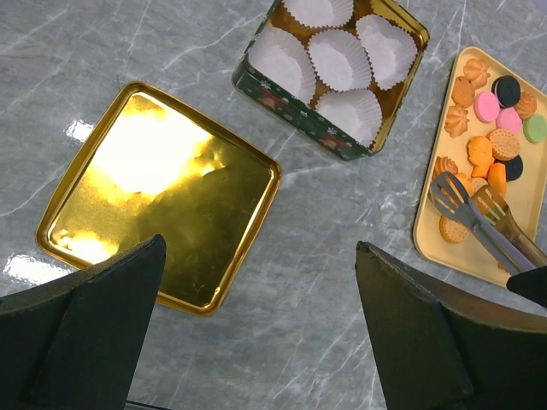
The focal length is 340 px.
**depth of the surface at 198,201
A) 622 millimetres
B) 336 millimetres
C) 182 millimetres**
B

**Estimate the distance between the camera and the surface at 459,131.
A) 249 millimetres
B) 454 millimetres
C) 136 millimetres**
B

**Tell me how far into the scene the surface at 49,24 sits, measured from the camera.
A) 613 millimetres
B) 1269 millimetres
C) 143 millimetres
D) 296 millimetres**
D

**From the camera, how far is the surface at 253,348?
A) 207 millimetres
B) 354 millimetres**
B

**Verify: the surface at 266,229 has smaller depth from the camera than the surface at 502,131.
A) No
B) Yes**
B

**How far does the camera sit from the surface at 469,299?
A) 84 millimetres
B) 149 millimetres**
A

